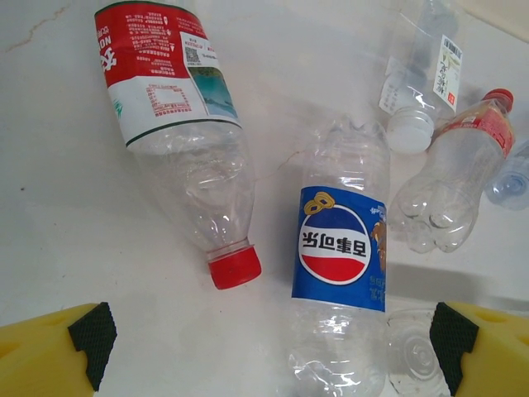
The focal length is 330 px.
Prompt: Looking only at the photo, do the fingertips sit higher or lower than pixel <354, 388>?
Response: higher

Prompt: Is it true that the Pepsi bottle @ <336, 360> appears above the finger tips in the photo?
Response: no

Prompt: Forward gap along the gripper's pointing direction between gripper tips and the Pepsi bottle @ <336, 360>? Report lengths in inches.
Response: about 2.4 in

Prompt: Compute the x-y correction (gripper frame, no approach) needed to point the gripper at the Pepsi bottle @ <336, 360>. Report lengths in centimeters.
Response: right by 4.0 cm, down by 9.7 cm

